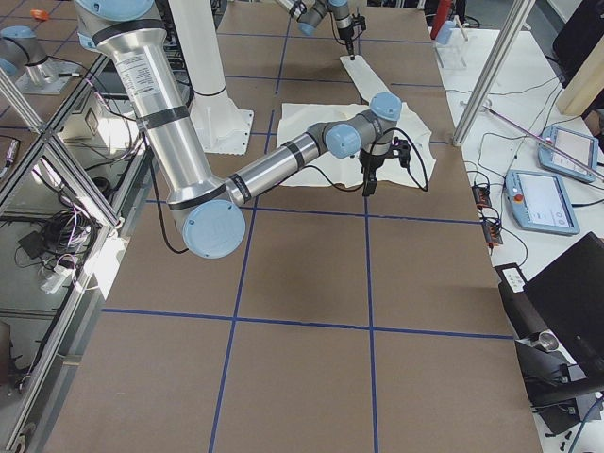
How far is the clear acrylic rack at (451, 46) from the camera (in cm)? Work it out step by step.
Real size ≈ 23.8 cm
Edges: (451, 24), (451, 68)
Apparent size = 68 − 24 = 44 px
Focal length ≈ 350 px
Depth = focal length × real size / apparent size = 350 × 23.8 / 44 = 189.3 cm
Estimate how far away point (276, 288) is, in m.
1.075
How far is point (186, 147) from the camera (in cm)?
62.0
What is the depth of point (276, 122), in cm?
152.3
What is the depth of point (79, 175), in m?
1.754
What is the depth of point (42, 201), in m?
2.176
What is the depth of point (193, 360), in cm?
95.3
